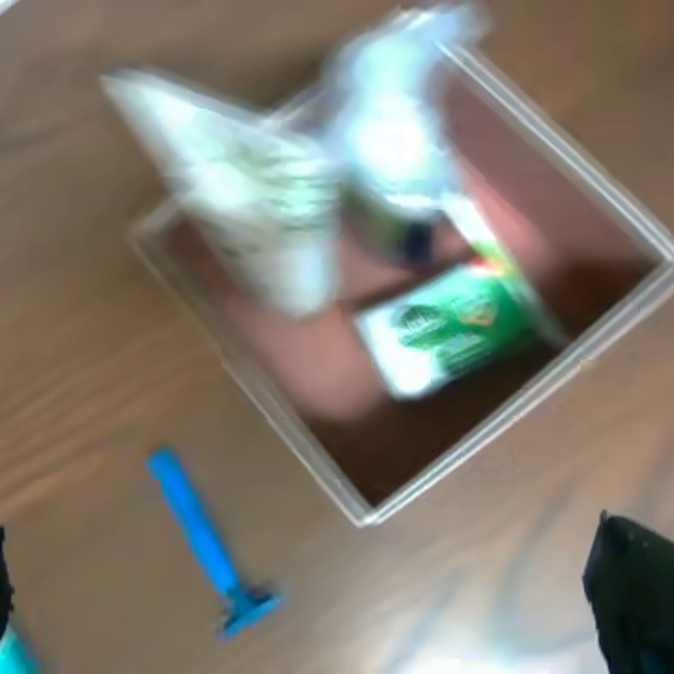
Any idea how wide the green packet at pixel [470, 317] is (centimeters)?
5.6 centimeters
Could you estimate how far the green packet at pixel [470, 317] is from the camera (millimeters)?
345 millimeters
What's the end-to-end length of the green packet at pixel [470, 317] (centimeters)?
10.3 centimeters
